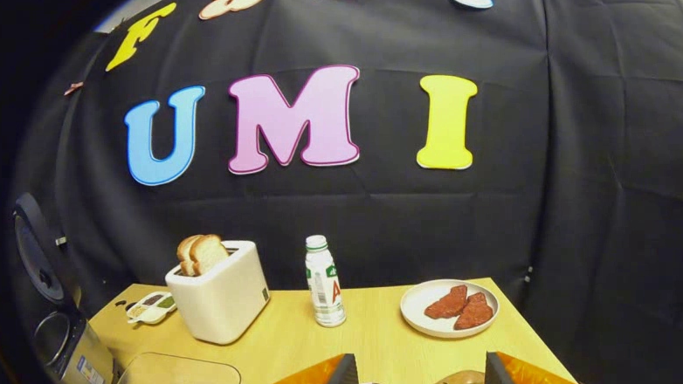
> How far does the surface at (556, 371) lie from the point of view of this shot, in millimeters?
The camera is 248 mm from the surface at (556, 371).
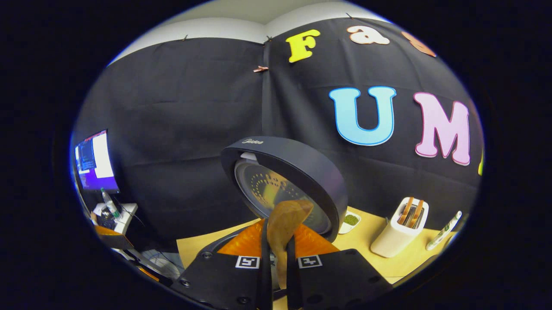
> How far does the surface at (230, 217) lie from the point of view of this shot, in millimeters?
The camera is 1120 mm from the surface at (230, 217).
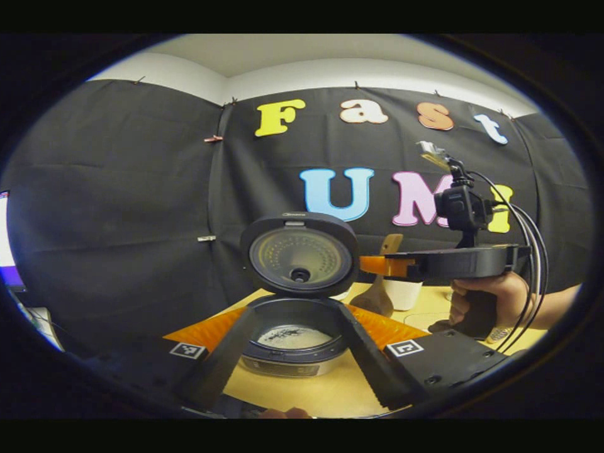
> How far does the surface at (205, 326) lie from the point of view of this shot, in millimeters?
The camera is 103 mm from the surface at (205, 326).
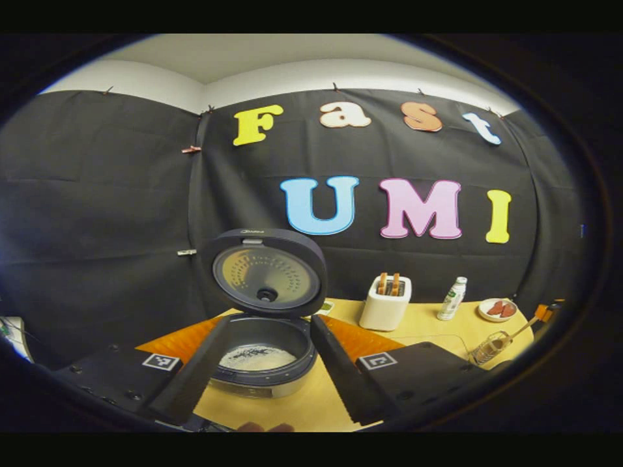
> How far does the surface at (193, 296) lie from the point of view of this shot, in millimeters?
The camera is 1054 mm from the surface at (193, 296).
